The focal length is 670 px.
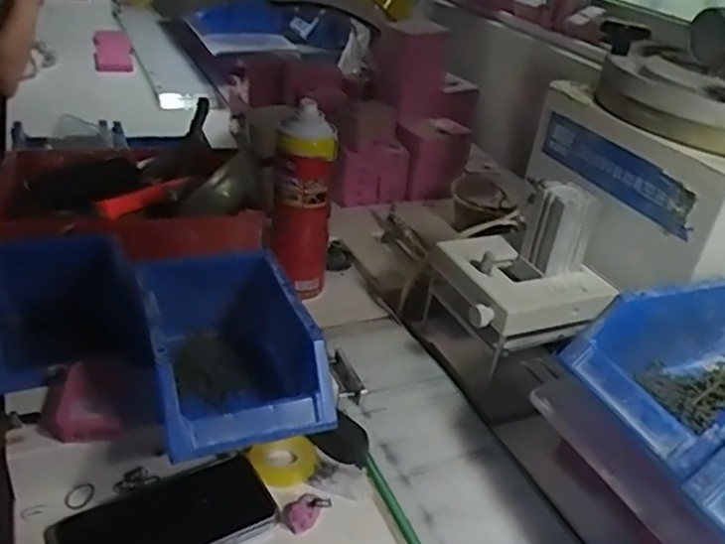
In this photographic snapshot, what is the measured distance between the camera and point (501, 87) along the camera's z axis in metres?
1.18

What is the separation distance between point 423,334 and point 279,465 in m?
0.24

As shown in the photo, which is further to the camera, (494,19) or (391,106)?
(494,19)

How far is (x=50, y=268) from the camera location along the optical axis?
722 mm

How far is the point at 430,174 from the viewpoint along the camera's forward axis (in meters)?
0.98

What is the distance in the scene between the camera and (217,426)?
0.46 meters

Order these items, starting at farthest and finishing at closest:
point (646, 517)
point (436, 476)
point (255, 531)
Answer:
point (436, 476) → point (255, 531) → point (646, 517)

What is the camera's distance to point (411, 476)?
53.8 cm

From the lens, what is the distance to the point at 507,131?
1.19 m

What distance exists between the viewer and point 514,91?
1.16m

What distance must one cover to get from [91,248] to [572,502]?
53.8 cm

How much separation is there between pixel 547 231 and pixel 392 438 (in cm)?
23.1

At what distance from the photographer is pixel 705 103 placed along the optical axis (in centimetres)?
55.9

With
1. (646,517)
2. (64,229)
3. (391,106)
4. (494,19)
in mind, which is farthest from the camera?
(494,19)

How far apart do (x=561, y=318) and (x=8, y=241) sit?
0.57 meters

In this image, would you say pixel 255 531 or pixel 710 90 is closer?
pixel 255 531

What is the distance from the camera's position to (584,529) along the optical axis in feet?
1.85

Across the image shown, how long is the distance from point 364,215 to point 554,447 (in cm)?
43.5

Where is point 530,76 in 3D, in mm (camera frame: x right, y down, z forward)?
(286, -332, 1142)

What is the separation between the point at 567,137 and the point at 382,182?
1.091ft

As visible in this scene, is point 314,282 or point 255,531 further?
point 314,282

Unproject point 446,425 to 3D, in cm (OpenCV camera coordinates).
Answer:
(7.4, 13.6, 59.5)

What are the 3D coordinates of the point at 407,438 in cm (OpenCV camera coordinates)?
(3.9, 14.2, 57.4)
